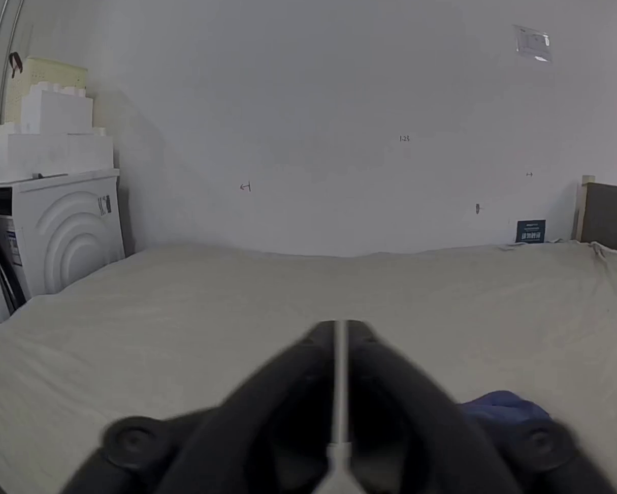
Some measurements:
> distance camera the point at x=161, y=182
1.184 m
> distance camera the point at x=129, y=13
0.948 m
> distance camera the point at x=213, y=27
0.951 m
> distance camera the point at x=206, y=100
1.056 m
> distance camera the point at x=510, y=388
0.376 m
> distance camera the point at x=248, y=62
0.990 m
